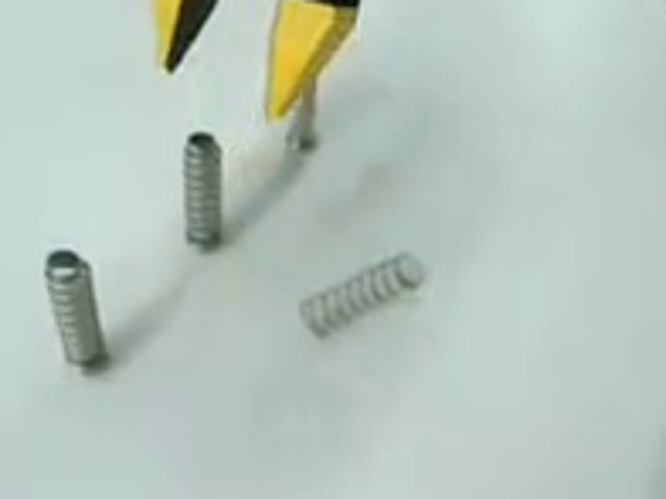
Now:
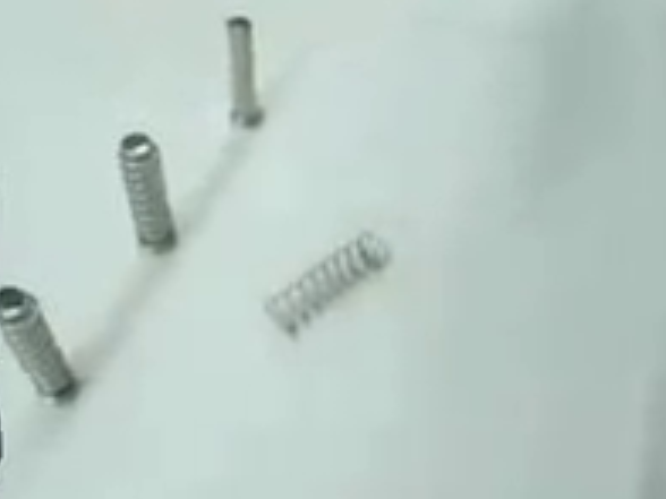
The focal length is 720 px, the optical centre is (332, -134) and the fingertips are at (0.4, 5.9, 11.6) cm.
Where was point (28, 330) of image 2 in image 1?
[75, 293]
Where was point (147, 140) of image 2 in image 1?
[212, 141]
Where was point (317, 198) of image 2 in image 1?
[362, 220]
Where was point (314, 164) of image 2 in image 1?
[362, 190]
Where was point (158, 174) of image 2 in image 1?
[216, 175]
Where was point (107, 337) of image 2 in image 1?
[145, 321]
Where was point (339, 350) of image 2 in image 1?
[368, 359]
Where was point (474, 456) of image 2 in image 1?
[484, 465]
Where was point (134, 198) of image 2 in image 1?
[190, 194]
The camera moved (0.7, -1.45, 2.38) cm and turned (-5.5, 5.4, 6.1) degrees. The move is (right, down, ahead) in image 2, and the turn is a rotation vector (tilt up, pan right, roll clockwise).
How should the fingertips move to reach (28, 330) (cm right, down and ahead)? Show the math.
Match in image 1: (75, 293)
Lens distortion: too large to triangulate
Estimated depth ~ 17.3 cm
Right of the camera ~ -9.3 cm
Down from the camera ~ 14.3 cm
From the fingertips = (right, down, depth) - fingertips = (-9.3, 14.3, 17.3) - (0.4, 5.9, 11.6) = (-9.7, 8.4, 5.7) cm
Would the fingertips close on that exact spot? no
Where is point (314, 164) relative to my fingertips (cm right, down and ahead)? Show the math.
Match in image 1: (362, 190)
Lens distortion: too large to triangulate
Estimated depth ~ 31.3 cm
Right of the camera ~ -0.8 cm
Down from the camera ~ 13.8 cm
From the fingertips = (right, down, depth) - fingertips = (-0.8, 13.8, 31.3) - (0.4, 5.9, 11.6) = (-1.2, 7.9, 19.7) cm
Would the fingertips close on that exact spot? no
